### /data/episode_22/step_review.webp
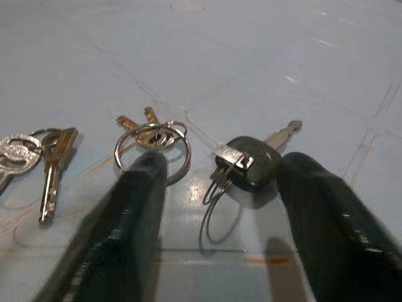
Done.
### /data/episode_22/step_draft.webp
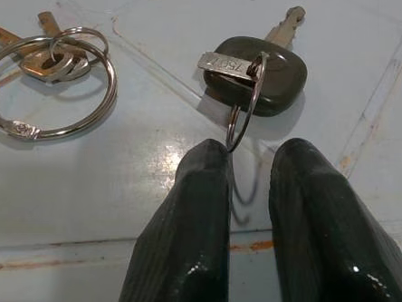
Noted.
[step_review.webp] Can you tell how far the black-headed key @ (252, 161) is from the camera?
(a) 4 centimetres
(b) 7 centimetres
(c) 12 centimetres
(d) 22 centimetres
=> c
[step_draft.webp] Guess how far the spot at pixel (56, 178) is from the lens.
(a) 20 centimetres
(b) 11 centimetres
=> b
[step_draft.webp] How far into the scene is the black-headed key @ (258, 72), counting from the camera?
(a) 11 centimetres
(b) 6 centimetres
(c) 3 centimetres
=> a
